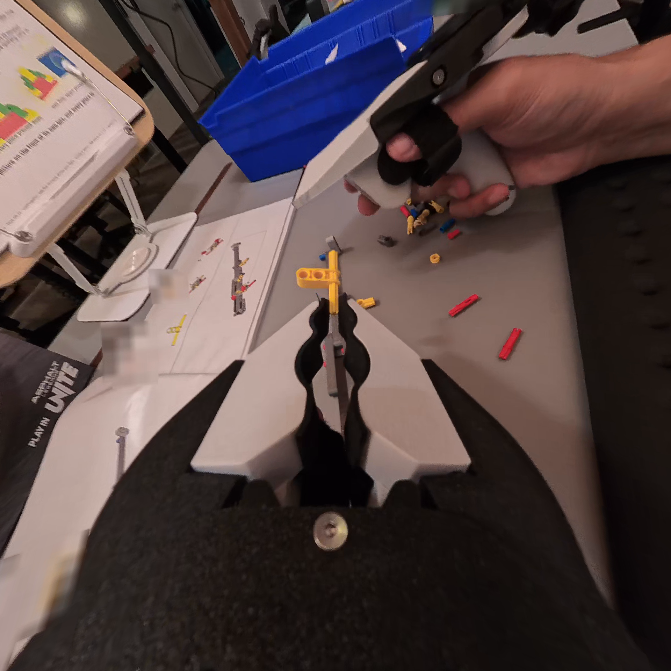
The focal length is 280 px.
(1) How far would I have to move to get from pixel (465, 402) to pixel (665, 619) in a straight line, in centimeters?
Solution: 11.6 cm
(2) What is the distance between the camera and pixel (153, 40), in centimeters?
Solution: 378.6 cm
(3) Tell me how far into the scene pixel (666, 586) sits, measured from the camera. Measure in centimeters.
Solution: 10.3 cm
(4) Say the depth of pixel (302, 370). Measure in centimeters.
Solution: 9.4 cm
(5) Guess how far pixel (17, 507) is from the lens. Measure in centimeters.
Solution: 27.6 cm
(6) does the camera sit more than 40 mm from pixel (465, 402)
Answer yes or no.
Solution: Yes
